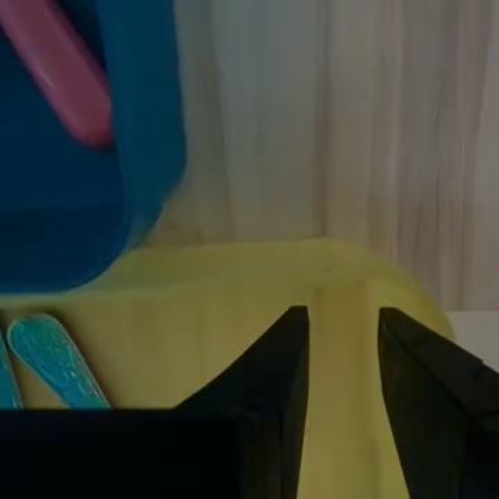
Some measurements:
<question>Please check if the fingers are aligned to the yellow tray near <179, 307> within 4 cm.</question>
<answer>nope</answer>
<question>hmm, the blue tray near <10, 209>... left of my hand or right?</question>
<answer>left</answer>
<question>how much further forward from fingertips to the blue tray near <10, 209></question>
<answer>about 4.9 cm</answer>
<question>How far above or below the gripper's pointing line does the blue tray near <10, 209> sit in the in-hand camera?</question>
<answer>up 1.8 cm</answer>
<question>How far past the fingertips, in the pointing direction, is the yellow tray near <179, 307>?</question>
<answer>about 4.3 cm</answer>
